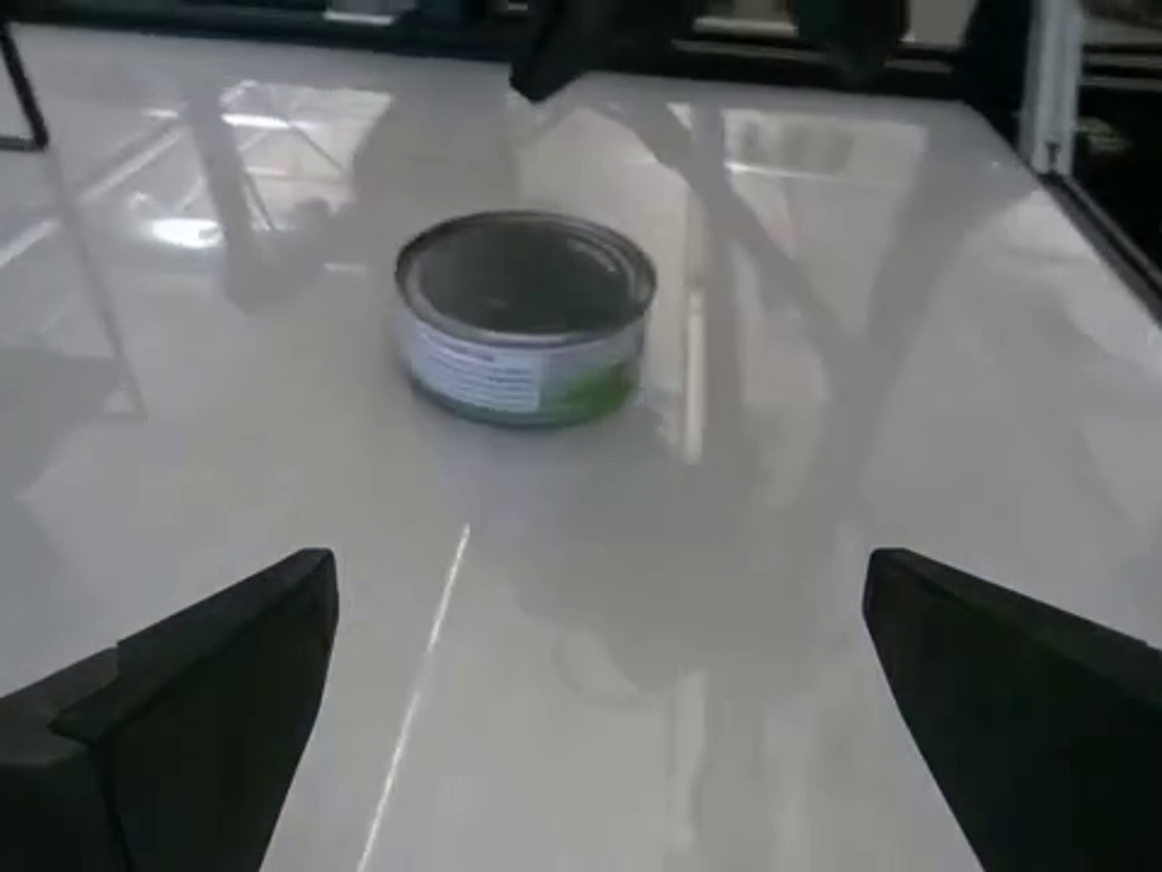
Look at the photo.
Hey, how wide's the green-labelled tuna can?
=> About 7.7 centimeters
